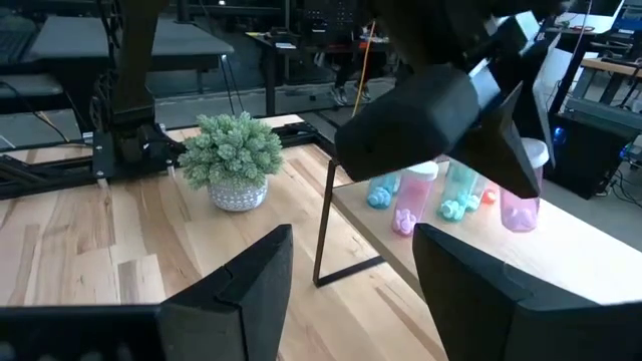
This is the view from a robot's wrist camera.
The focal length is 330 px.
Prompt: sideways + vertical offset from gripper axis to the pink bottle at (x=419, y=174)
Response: 5.5 cm to the right, then 2.2 cm down

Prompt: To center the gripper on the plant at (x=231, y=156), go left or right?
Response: left

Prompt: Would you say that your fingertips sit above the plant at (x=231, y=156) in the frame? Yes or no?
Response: no

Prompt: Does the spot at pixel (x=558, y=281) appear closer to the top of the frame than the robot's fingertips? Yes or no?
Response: no

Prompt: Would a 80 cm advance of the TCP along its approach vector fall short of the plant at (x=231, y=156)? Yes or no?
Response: no

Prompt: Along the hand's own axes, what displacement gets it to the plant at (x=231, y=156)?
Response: 14.2 cm to the left, then 6.9 cm down, then 32.8 cm forward

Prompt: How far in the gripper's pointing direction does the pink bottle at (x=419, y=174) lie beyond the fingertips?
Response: 12.5 cm

